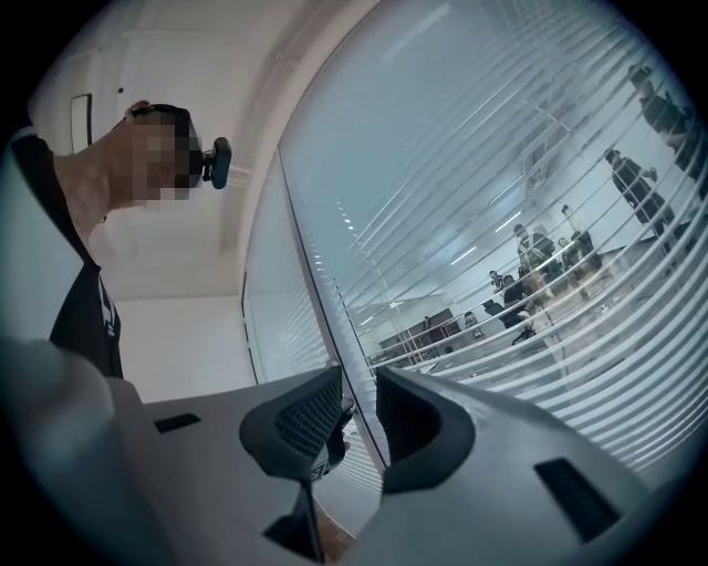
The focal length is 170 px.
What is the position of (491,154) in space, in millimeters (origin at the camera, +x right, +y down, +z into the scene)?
(162, -156, 136)

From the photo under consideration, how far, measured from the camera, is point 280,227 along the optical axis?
1.916ft

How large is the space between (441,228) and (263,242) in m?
0.832

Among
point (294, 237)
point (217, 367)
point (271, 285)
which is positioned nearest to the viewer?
point (294, 237)

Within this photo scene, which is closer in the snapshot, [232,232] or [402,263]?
[402,263]

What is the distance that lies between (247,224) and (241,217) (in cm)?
65.4

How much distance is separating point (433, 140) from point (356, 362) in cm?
39.3

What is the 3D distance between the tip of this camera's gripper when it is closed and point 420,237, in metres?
0.190

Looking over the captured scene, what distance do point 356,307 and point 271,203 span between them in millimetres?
696

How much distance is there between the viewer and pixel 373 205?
27.4 centimetres

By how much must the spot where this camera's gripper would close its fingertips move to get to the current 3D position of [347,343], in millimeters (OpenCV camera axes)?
(-10, 65, 213)

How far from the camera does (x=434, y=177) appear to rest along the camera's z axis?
194 millimetres

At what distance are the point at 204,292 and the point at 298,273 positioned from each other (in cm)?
202.8

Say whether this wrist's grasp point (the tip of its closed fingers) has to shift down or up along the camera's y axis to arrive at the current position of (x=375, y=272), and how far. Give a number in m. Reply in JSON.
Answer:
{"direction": "up", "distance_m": 0.072}

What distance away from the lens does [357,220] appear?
0.993 feet

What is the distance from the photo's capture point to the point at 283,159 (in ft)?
2.002

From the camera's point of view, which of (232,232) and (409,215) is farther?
(232,232)

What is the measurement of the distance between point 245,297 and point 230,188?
1134 mm

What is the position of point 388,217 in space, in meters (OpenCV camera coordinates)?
(0.052, -0.107, 0.253)

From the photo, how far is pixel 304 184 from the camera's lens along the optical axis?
18.05 inches

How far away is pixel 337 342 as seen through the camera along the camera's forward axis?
0.328 metres

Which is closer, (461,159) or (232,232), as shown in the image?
(461,159)

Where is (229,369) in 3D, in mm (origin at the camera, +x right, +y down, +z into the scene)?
(-1282, 871, 1339)

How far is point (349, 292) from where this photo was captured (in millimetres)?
325

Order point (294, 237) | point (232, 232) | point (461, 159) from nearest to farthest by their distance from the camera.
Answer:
point (461, 159) < point (294, 237) < point (232, 232)

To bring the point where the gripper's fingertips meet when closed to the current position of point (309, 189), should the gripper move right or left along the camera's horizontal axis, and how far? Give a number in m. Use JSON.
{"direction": "left", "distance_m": 0.130}

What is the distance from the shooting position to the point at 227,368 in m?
1.334
